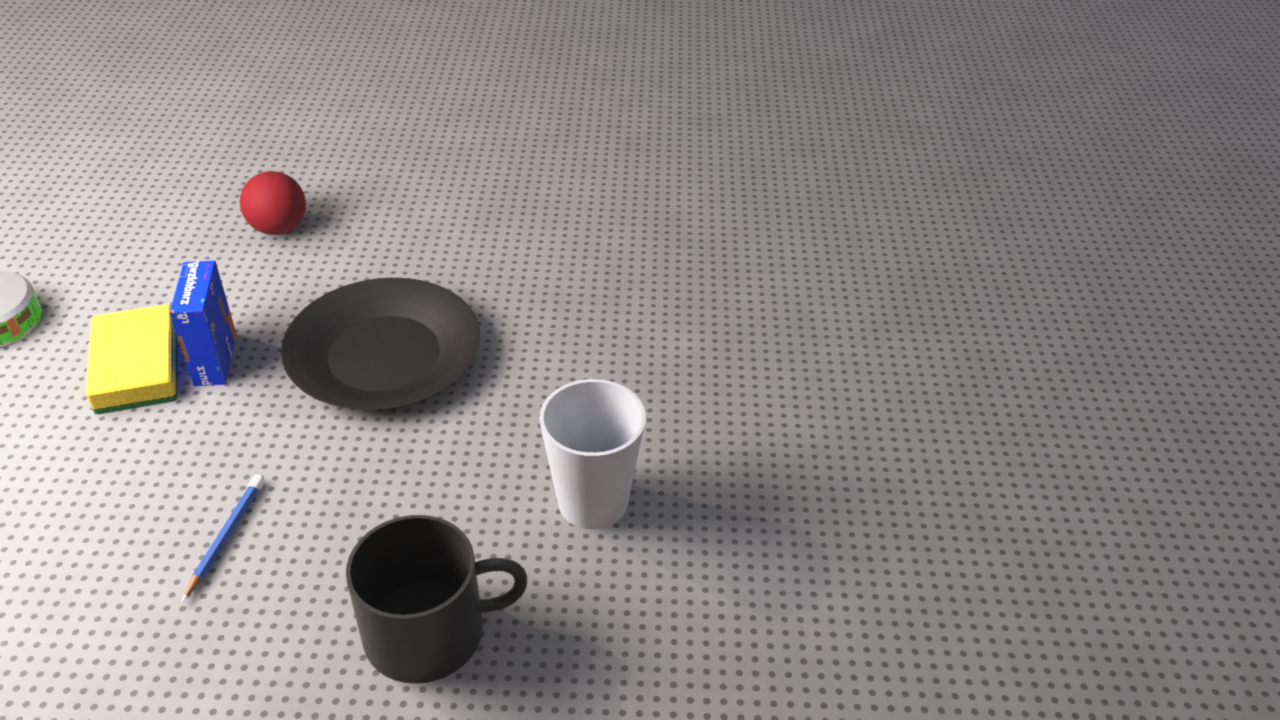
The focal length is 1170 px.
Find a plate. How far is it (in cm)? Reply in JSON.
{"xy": [380, 343], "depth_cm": 111.4}
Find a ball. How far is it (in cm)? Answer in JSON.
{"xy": [272, 203], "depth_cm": 119.2}
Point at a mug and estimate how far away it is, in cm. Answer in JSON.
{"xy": [419, 582], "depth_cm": 91.5}
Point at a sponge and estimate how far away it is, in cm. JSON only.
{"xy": [132, 360], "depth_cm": 105.5}
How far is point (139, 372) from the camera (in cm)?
104.4
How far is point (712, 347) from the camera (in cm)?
112.7
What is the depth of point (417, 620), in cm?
80.1
